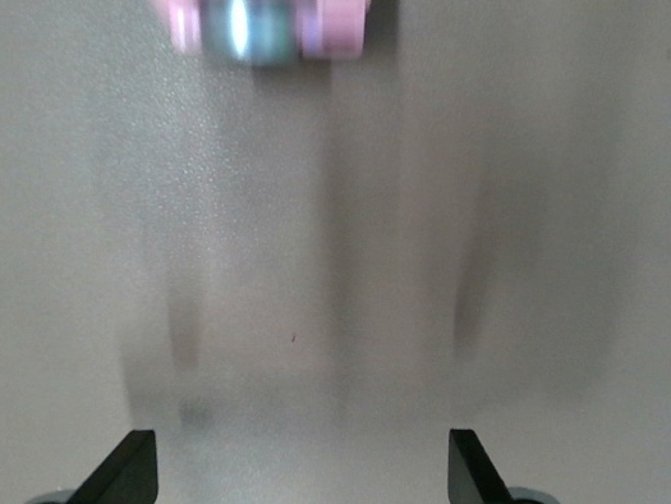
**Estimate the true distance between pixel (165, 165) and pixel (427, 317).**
I'd say 9.3 cm.

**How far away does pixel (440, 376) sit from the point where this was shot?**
Maybe 16.4 cm.

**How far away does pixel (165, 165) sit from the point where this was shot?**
Pixel (165, 165) sits about 14.5 cm away.

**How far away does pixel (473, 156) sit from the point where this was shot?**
Somewhere near 14.8 cm.

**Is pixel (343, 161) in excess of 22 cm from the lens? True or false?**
false

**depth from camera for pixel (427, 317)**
Around 15.9 cm.

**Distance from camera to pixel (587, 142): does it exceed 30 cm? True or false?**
false

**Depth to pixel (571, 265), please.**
Approximately 15.7 cm.

